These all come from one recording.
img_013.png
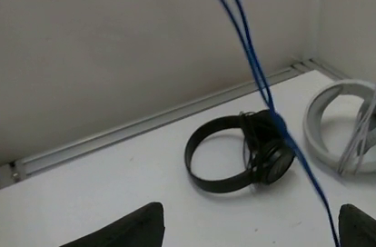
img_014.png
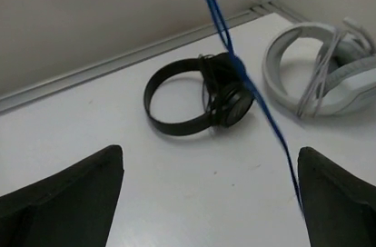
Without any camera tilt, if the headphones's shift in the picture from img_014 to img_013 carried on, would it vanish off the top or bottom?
bottom
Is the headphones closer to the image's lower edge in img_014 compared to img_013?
no
